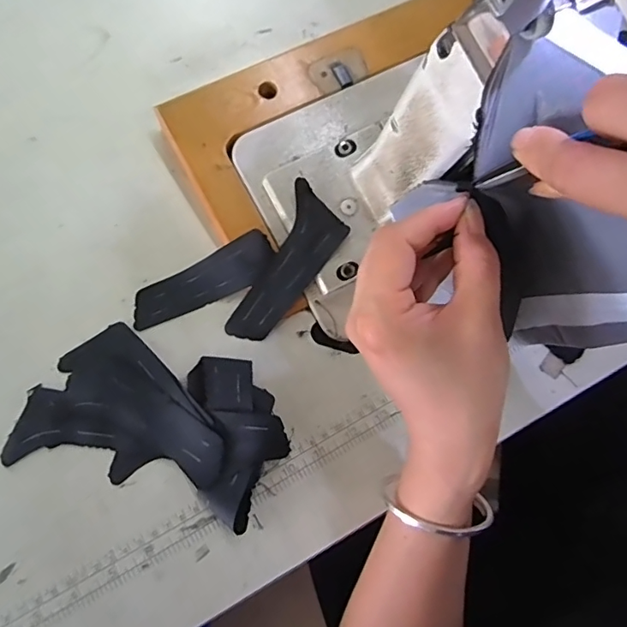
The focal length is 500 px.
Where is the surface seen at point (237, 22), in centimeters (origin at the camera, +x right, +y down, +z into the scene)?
(-6.7, -25.7, 44.2)

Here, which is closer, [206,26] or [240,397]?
[240,397]

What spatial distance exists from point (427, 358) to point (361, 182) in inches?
7.38

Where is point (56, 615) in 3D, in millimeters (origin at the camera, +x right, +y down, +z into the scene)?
(-163, 191, 317)

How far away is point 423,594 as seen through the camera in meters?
0.278

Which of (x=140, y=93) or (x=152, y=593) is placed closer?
(x=152, y=593)

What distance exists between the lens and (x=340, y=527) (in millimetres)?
336

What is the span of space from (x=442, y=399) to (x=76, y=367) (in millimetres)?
263

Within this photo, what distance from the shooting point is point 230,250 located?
1.234 ft

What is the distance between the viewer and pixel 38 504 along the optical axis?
0.331m

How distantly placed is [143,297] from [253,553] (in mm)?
196

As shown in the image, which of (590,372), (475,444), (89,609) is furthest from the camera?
(590,372)

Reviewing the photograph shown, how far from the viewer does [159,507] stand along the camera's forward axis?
0.337 metres

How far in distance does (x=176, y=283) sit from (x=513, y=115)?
255 mm

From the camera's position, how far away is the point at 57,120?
1.339 ft

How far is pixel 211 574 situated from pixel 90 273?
23.0cm

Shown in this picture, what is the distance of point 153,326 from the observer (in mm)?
369

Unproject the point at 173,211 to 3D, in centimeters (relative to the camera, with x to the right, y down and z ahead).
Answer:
(-11.0, -8.0, 39.3)

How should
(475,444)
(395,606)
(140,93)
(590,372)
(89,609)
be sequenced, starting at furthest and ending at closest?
(140,93)
(590,372)
(89,609)
(395,606)
(475,444)

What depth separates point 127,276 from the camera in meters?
0.377

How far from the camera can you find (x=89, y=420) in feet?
1.138

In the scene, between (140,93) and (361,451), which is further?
(140,93)
